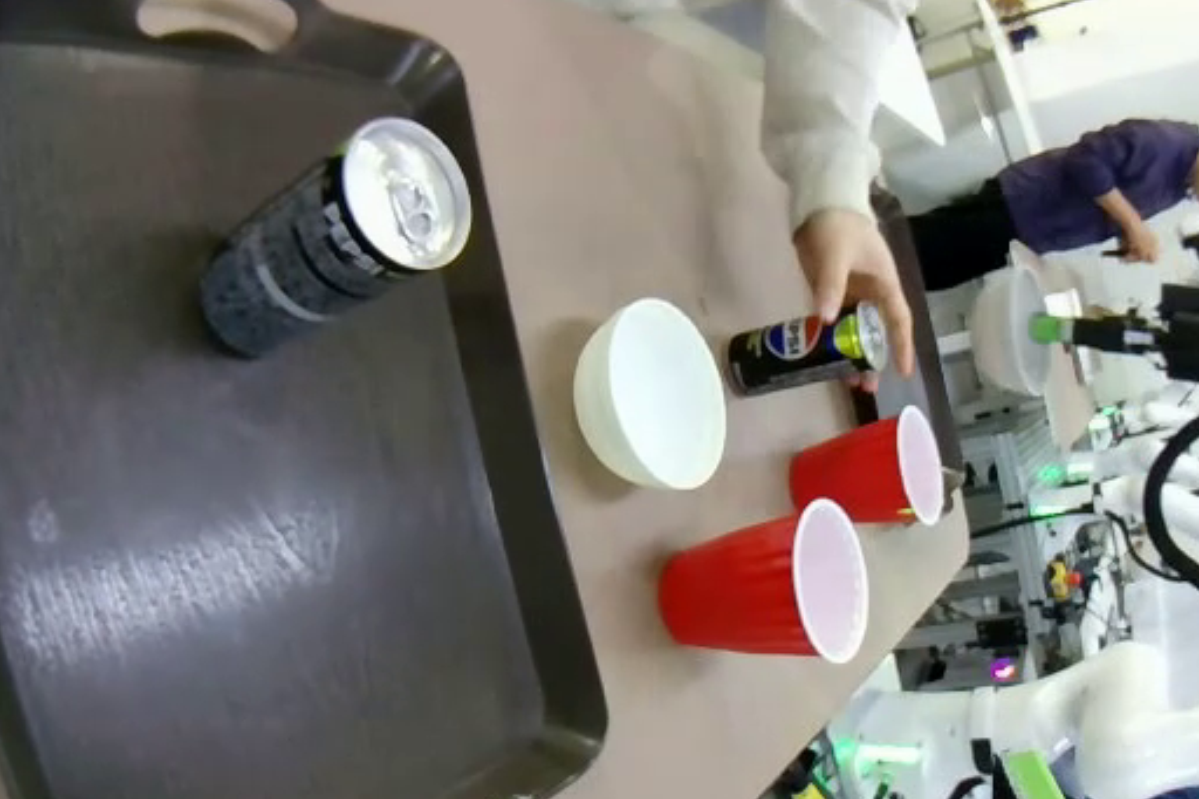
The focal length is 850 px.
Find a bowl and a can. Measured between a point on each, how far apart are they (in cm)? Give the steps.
Bowl: pixel (652, 392), depth ≈ 47.9 cm
Can: pixel (336, 233), depth ≈ 23.0 cm
Difference in the image plane ≈ 7.9 cm
Depth difference = 47.9 − 23.0 = 24.9 cm
Total distance = √(difference in the image plane² + depth difference²) = √(7.9² + 24.9²) = 26.1 cm
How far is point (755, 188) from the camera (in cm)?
74.6
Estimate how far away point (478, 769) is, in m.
0.373
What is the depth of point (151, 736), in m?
0.241
